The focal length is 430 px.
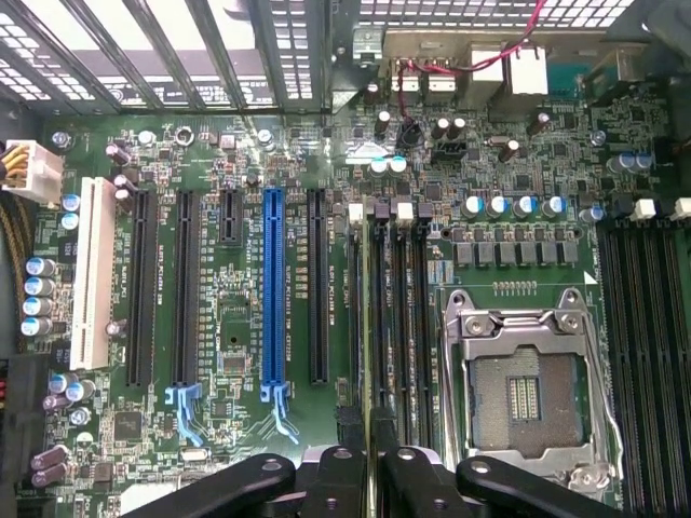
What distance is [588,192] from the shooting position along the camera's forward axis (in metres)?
0.215

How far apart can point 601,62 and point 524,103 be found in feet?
0.158

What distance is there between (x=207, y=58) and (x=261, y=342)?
12.5 centimetres

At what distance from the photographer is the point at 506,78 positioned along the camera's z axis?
0.195m

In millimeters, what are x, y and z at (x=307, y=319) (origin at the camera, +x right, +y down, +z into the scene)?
(-18, 26, 202)

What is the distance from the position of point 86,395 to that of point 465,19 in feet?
0.768

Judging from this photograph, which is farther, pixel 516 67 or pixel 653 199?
pixel 653 199

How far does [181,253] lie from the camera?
203mm

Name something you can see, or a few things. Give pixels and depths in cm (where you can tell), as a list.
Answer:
- ram (366, 324)
- CPU socket (529, 393): 19.8 cm

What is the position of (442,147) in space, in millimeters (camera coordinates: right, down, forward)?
(47, -57, 206)

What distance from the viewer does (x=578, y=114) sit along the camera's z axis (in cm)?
22.1

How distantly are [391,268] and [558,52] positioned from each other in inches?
5.10

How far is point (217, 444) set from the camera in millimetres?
192

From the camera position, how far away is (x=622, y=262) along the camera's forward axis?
0.208 metres

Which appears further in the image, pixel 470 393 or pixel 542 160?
pixel 542 160

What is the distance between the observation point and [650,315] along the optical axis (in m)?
0.205

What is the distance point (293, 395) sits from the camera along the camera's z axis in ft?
0.645
